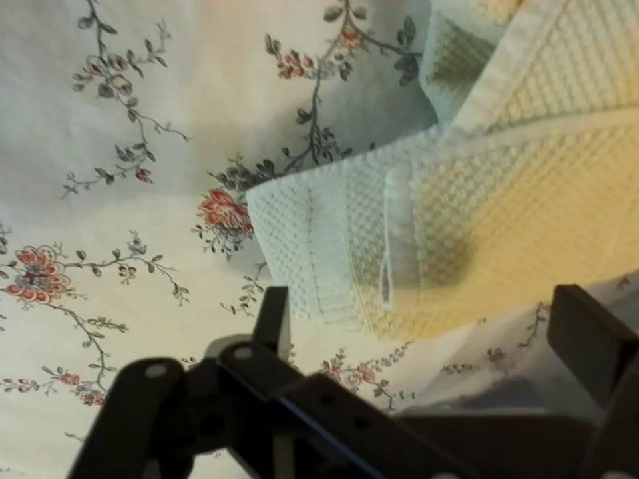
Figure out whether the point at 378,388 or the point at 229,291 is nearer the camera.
Closer: the point at 229,291
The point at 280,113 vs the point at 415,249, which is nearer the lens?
The point at 415,249 is the nearer one.
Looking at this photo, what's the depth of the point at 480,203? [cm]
Depth: 20 centimetres.
